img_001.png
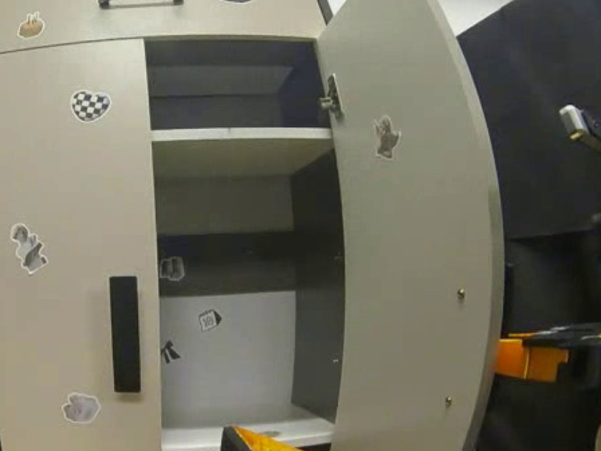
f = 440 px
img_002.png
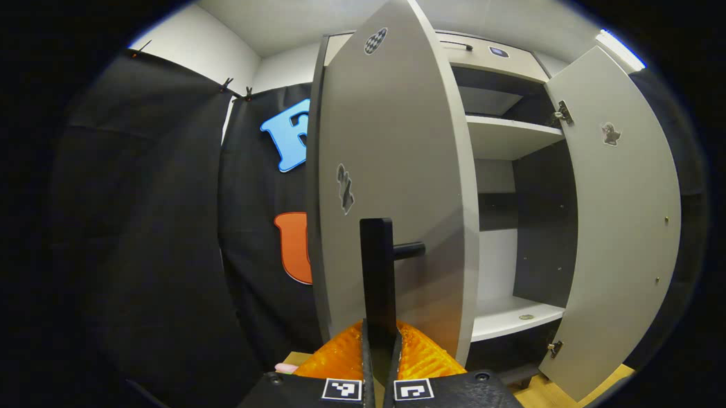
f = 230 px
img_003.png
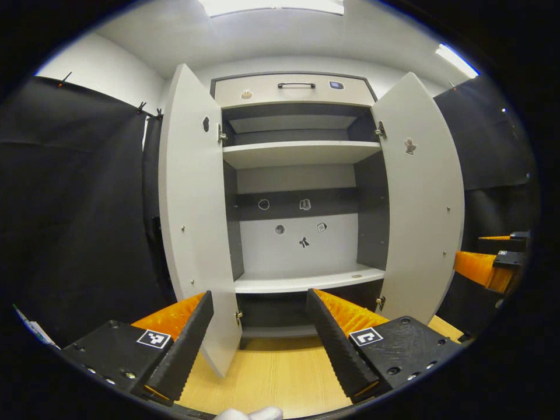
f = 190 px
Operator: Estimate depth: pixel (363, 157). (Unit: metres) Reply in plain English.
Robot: That's 0.526 metres.
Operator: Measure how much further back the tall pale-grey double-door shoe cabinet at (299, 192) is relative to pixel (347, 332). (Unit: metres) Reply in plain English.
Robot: The tall pale-grey double-door shoe cabinet at (299, 192) sits 0.583 metres further back.
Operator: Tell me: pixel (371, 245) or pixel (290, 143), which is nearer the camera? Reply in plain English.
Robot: Pixel (290, 143), by the look of it.
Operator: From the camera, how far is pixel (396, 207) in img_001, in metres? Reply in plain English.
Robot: Roughly 0.409 metres from the viewpoint.
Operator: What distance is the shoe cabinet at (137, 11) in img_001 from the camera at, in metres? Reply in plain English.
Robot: It's roughly 0.475 metres from the lens.
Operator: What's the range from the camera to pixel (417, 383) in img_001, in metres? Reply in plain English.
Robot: It's 0.357 metres away.
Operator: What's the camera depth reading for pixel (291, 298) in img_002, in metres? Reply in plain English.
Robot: Maybe 0.724 metres.
